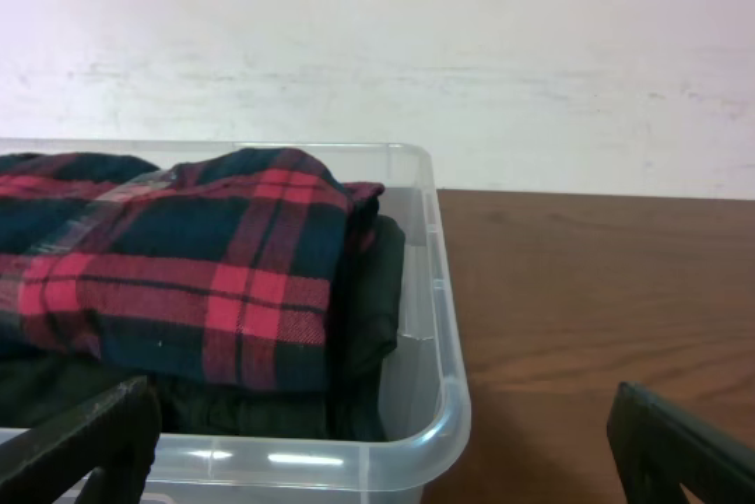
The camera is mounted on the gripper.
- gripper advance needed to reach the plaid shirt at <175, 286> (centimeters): 8
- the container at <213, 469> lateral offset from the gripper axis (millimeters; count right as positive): -49
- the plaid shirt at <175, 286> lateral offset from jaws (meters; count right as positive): -0.08
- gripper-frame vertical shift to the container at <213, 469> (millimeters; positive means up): -39
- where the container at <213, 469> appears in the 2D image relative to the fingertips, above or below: below
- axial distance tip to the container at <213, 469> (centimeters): 2
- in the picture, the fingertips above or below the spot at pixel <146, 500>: above
